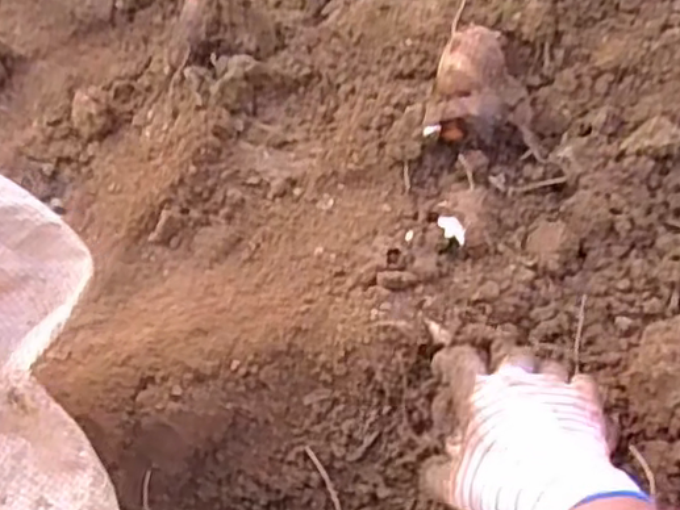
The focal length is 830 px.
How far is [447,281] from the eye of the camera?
60.0 centimetres

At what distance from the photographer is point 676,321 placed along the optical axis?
588 millimetres

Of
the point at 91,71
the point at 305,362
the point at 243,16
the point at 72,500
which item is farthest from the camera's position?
the point at 91,71

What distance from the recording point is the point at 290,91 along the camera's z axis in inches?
28.99

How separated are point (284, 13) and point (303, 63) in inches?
4.05

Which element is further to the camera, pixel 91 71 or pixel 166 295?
pixel 91 71

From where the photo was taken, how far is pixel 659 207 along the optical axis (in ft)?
2.119

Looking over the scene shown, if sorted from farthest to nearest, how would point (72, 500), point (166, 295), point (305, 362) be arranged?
point (166, 295) > point (305, 362) > point (72, 500)

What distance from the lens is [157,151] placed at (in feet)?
2.527

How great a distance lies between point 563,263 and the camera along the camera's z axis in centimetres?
60.1

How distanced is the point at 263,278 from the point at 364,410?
0.442 feet

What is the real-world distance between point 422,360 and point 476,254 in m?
0.100

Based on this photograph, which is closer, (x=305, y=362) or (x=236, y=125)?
(x=305, y=362)

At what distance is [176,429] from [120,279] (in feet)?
0.558

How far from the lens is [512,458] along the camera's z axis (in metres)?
0.445

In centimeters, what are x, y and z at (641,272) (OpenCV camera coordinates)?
(22.4, 1.3, 61.1)

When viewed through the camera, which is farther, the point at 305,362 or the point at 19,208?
the point at 305,362

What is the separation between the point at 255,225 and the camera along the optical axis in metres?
0.672

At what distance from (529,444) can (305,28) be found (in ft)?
1.540

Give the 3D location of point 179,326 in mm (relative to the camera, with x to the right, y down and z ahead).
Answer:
(-113, 51, 589)

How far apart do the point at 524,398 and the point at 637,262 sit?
20.2cm

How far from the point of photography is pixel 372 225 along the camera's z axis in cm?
63.9

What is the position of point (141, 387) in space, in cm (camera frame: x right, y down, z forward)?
(-12.9, 8.6, 53.9)
